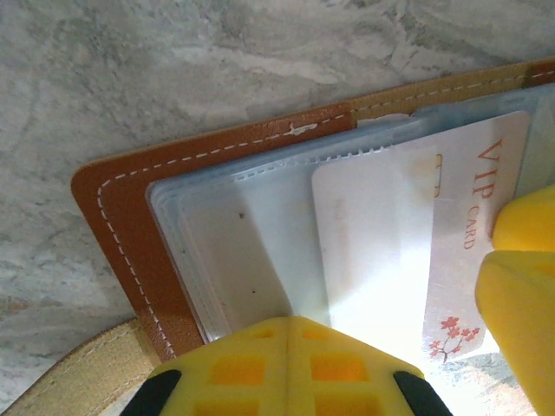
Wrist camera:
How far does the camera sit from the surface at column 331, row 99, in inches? about 3 inches
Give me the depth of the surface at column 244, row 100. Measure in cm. about 7 centimeters
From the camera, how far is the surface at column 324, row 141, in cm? about 7 centimeters
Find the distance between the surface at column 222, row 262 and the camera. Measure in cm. about 8 centimeters
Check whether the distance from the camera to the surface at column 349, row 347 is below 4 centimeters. no
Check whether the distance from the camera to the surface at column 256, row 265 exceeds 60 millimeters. yes
